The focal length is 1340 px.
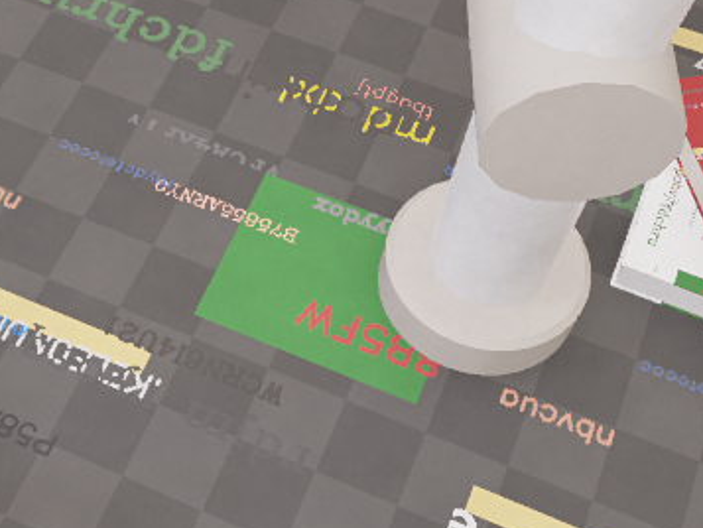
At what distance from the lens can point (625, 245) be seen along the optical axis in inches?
30.20

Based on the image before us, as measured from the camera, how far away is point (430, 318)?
688 millimetres

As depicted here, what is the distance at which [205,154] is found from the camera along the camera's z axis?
2.512ft

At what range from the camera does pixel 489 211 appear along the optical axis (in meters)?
0.630

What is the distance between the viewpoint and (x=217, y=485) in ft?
2.171
